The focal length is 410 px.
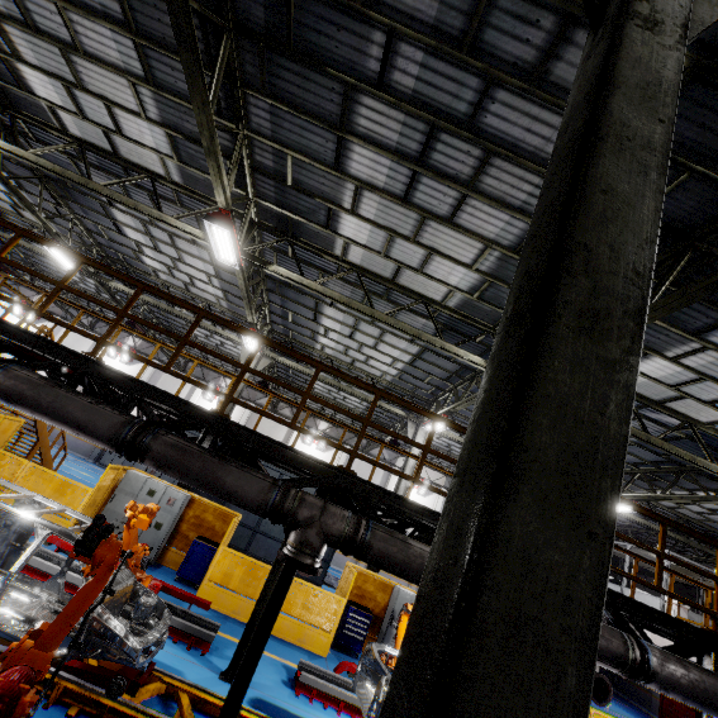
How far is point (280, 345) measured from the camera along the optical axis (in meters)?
6.29

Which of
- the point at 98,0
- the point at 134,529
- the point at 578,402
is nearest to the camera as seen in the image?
the point at 578,402

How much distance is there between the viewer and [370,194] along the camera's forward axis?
7857 millimetres

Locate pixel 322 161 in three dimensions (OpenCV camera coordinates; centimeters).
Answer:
(-70, -377, 758)

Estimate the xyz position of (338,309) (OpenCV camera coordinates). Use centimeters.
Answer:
(-65, -161, 1297)

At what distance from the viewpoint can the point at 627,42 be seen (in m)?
2.09

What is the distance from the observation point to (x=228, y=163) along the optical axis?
8.62 meters

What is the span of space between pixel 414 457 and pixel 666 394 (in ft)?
21.3

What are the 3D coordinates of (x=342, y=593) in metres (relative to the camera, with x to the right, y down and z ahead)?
(-0.51, 7.33, 13.03)

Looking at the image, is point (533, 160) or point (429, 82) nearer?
point (429, 82)

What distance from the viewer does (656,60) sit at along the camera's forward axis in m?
2.08

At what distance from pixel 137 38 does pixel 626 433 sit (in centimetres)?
898

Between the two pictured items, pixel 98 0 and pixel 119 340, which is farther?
pixel 119 340

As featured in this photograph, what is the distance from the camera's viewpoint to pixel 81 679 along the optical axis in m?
6.01

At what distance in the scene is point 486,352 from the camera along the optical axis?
11.6 m

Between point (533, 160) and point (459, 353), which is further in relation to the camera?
point (459, 353)

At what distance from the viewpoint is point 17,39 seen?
790 cm

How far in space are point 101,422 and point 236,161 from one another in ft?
17.8

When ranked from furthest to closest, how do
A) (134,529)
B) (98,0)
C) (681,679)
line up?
1. (134,529)
2. (98,0)
3. (681,679)

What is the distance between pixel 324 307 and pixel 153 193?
5.80 metres

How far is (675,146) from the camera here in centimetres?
495

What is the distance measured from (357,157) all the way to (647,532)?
85.3ft

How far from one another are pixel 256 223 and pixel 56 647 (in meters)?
8.62
